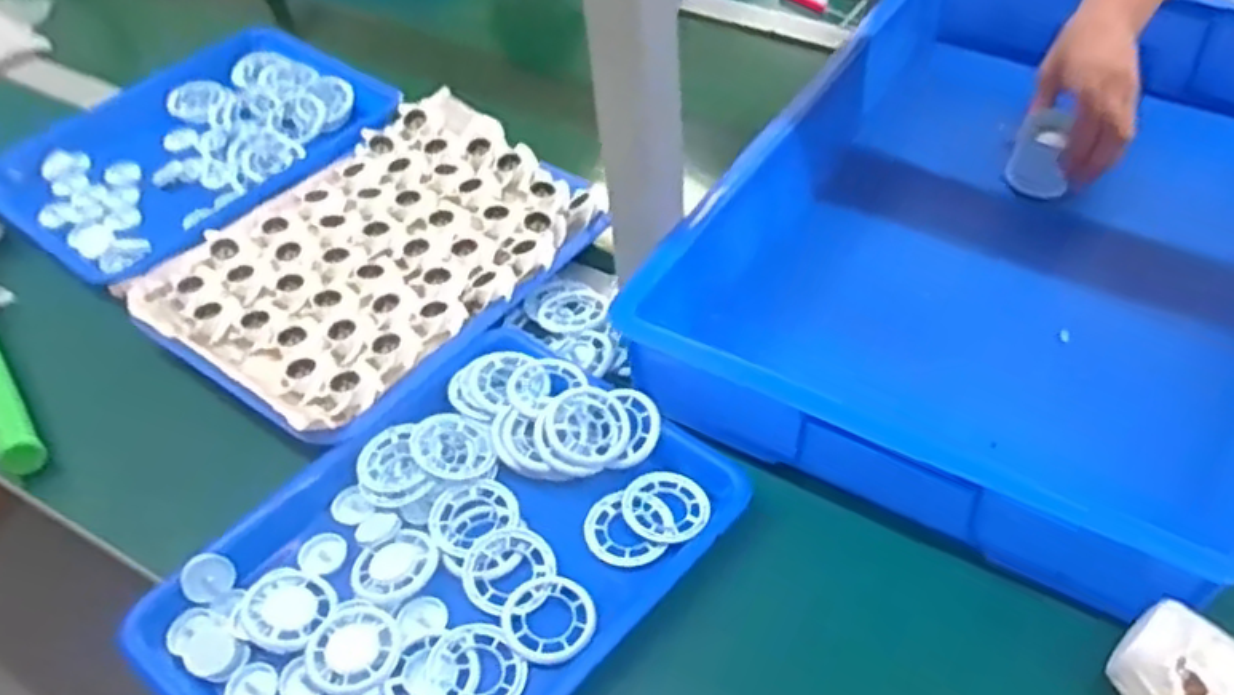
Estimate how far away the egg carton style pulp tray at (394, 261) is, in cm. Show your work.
Edges: (124, 300), (607, 200)
True span ≈ 40.2 cm
Apparent span = √((607 - 124)² + (300 - 200)²) = 493 px
Focal length ≈ 940 px
Depth = focal length · true span / apparent span = 940 · 40.2 / 493 = 76.6 cm
